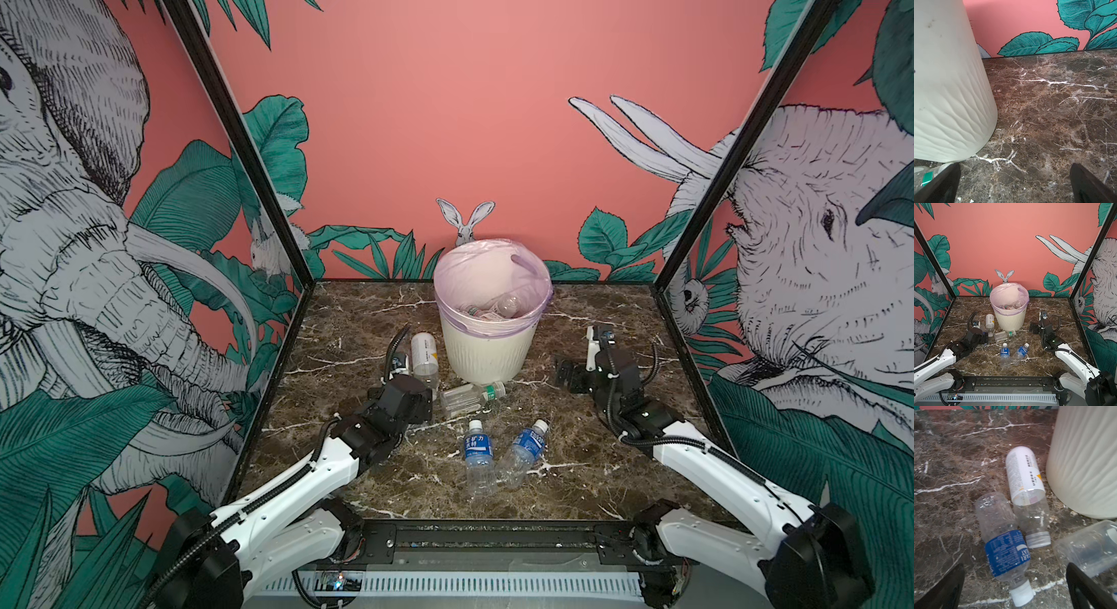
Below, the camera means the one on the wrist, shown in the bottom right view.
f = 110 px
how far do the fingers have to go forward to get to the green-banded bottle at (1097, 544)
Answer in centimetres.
6.3
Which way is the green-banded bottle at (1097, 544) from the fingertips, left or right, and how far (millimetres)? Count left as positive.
-125
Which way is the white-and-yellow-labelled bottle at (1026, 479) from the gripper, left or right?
right
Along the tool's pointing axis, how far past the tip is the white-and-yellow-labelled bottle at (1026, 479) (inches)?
5.4
